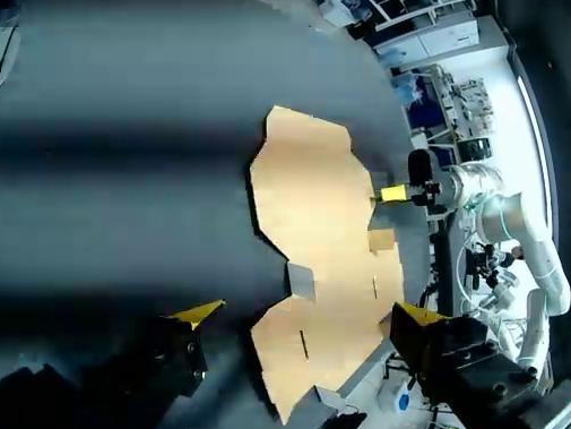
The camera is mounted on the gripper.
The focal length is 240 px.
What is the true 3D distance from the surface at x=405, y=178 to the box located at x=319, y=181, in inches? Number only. 15.7
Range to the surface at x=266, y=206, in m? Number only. 0.242
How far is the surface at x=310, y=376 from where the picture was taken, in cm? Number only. 25.2
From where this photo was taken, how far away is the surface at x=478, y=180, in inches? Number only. 15.7
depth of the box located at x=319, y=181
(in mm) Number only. 312
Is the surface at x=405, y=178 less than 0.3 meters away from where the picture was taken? no
